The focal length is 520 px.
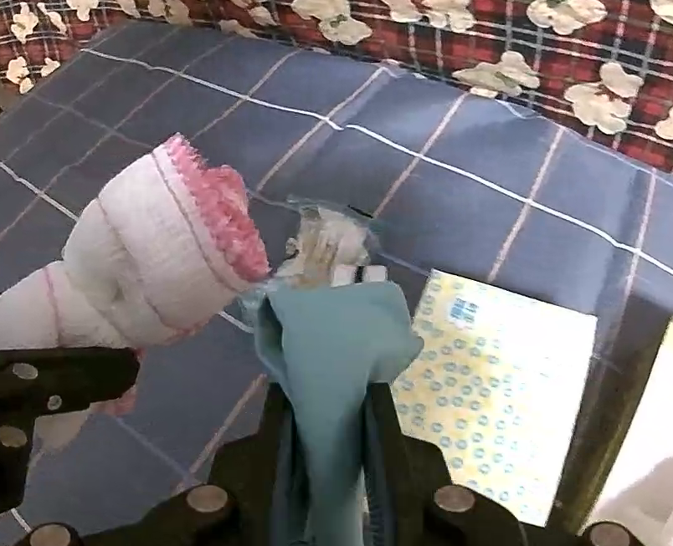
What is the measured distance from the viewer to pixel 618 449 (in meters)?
0.204

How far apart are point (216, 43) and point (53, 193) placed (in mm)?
245

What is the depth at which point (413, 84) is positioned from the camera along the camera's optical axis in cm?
43.5

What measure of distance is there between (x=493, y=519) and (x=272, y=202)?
316 millimetres

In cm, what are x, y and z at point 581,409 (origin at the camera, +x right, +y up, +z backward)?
(14.2, -7.9, -26.6)

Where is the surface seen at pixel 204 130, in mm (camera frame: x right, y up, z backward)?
(-114, 124, -422)

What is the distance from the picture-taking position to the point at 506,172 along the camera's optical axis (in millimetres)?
370

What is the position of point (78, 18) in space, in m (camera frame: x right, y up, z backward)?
(-0.389, 0.384, -0.637)

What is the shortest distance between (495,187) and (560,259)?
7.5cm

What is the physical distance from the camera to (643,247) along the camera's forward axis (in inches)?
12.77

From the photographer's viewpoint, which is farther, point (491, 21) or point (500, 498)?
point (491, 21)

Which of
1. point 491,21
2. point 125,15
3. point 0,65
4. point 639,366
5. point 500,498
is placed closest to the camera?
point 500,498

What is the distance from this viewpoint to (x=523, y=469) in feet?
0.655

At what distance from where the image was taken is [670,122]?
0.336 metres

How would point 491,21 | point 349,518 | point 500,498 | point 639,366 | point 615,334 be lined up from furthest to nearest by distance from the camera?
1. point 491,21
2. point 615,334
3. point 639,366
4. point 500,498
5. point 349,518

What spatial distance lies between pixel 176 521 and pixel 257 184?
1.074 ft

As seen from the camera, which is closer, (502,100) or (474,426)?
(474,426)

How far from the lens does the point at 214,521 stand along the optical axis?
0.072 metres

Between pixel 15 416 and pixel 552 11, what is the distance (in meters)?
0.386

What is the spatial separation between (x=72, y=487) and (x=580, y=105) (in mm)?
465

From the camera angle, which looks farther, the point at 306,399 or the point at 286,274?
the point at 286,274

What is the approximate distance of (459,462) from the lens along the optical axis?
0.205 m

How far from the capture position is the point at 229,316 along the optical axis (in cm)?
31.7
